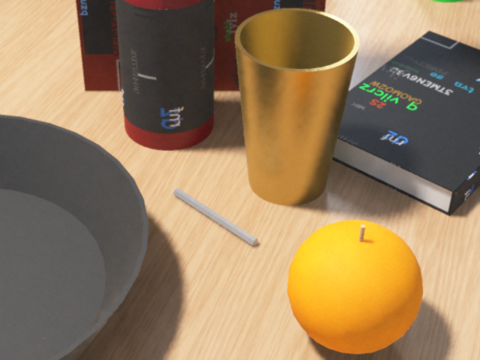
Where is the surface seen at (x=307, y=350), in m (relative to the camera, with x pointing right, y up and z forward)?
(0.037, -0.095, 0.509)

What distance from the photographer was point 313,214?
59.8 centimetres

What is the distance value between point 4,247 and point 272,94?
190 millimetres

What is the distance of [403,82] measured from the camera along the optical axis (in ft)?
2.251

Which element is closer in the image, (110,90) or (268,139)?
(268,139)

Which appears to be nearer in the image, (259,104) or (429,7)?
(259,104)

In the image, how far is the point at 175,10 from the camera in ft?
1.902

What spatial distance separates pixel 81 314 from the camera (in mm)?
521

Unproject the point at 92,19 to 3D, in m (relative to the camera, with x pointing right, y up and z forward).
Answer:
(-0.107, 0.117, 0.665)

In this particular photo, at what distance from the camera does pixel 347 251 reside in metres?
0.474

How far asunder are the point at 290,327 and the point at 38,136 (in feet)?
0.684

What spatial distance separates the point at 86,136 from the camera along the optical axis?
660mm

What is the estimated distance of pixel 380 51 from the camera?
76.0cm

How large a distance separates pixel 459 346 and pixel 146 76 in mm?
266

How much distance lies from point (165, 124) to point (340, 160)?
0.411 ft

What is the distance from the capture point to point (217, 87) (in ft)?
2.316

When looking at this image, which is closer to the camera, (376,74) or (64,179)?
(64,179)
